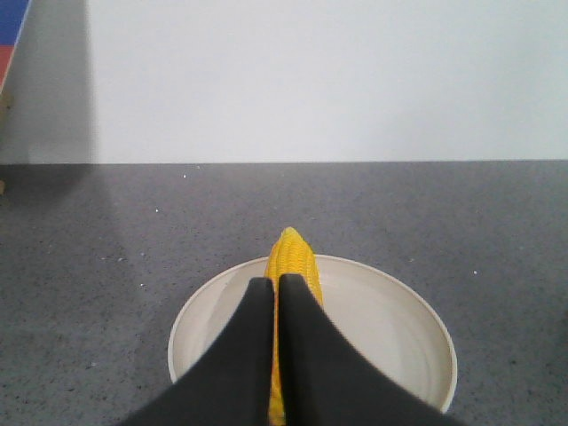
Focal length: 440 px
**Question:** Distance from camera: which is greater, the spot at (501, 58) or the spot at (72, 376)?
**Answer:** The spot at (501, 58)

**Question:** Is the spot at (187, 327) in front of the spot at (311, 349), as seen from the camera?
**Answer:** No

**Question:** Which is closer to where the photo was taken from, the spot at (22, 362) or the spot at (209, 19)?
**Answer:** The spot at (22, 362)

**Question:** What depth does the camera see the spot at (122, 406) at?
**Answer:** Around 0.289 m

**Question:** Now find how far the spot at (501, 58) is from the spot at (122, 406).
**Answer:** Around 0.625 m

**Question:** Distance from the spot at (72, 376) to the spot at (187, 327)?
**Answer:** Around 0.085 m

